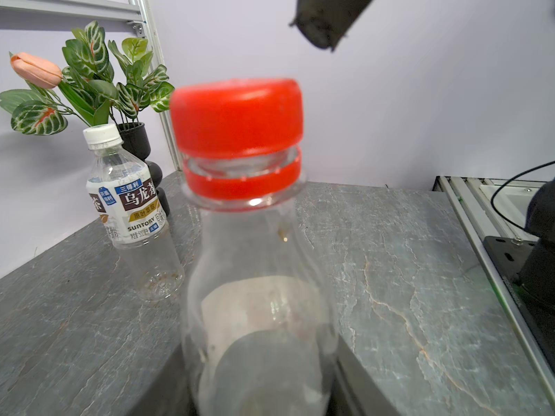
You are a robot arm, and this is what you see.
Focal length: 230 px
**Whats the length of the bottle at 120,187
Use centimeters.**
Approximately 21.3cm.

